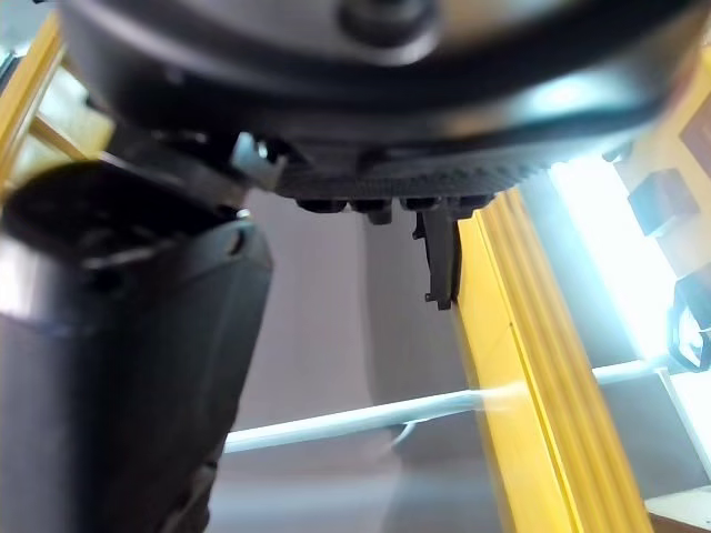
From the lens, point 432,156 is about 0.056 m away.
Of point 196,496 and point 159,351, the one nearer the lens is point 159,351.
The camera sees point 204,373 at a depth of 0.062 m.
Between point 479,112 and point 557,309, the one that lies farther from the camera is point 557,309.
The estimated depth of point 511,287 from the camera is 0.256 m.
